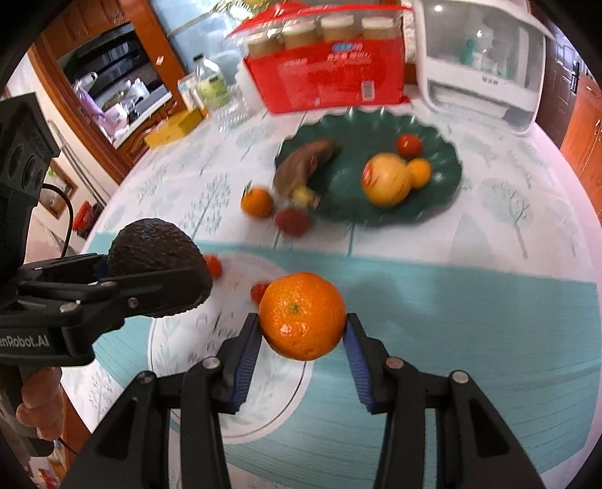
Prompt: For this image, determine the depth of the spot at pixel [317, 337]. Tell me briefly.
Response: 3.9 inches.

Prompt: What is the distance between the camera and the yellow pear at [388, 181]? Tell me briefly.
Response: Estimated at 7.6 inches.

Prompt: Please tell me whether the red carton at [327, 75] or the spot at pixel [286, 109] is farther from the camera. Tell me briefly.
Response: The spot at pixel [286, 109] is more distant.

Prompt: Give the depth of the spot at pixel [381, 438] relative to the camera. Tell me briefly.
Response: Looks like 5.3 inches.

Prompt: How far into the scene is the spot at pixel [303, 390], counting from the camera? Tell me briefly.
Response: Maybe 6.7 inches.

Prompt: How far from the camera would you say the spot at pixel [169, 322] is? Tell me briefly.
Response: That's 9.2 inches.

